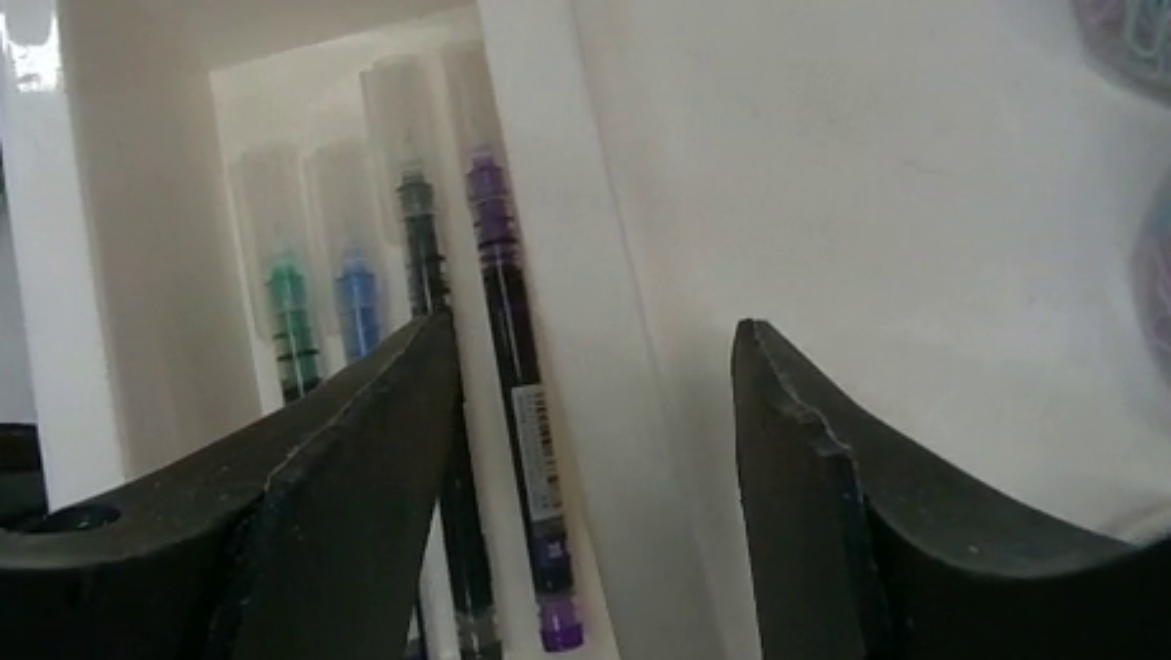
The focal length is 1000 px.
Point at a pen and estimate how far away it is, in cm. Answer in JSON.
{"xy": [467, 67], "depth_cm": 24.4}
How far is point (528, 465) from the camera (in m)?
0.223
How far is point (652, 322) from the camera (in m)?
0.158
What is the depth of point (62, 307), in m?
0.174
